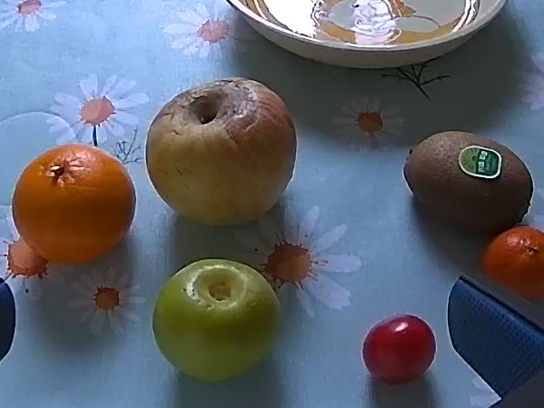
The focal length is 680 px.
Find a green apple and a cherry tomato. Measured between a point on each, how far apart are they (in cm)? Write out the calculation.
Green apple: at (214, 319), depth ≈ 25.8 cm
Cherry tomato: at (399, 348), depth ≈ 26.2 cm
Gap in the image plane ≈ 7.7 cm
Depth gap = 26.2 − 25.8 = 0.4 cm
Total distance = √(gap in the image plane² + depth gap²) = √(7.7² + 0.4²) = 7.7 cm
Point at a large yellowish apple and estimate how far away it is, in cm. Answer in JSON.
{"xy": [222, 149], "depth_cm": 29.9}
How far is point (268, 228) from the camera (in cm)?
33.9
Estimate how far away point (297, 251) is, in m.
0.327
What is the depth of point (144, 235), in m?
0.342
